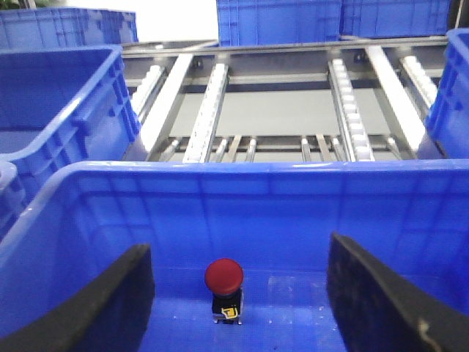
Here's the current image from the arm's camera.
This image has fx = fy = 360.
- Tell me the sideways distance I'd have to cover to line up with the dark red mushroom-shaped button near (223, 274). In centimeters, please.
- Estimate: 1.3 cm to the left.
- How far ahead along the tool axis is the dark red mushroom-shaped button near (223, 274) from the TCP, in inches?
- Looks like 7.9 in.
